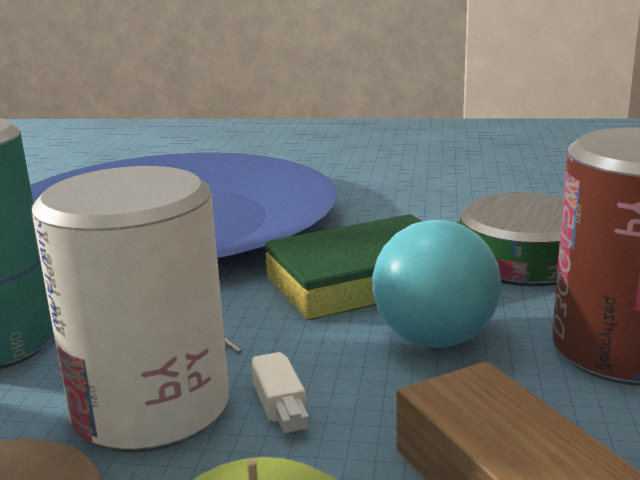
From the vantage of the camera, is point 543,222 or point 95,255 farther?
point 543,222

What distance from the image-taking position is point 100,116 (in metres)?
3.167

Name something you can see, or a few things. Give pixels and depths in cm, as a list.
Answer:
- can (135, 304): 31.5 cm

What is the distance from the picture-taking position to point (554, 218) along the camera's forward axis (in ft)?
1.618

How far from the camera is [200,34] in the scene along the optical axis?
2.939 meters

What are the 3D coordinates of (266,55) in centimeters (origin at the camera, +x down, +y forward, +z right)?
(-67.8, 290.7, -19.7)

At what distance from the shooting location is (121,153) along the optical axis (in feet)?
2.650

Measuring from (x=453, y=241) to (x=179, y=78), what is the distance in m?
2.772

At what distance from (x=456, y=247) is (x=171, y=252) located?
0.146m

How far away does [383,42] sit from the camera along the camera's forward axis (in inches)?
109.70

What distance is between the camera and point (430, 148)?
784mm

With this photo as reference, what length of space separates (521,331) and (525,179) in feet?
0.909

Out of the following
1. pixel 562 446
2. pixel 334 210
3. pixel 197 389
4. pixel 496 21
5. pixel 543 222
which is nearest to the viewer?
pixel 562 446

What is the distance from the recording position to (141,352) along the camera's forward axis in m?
0.323

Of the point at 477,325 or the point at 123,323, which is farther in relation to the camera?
the point at 477,325

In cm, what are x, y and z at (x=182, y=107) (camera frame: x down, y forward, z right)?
(-51.4, 306.6, -53.3)

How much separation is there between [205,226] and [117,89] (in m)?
2.934

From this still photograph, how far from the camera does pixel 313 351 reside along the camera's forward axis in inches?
16.55
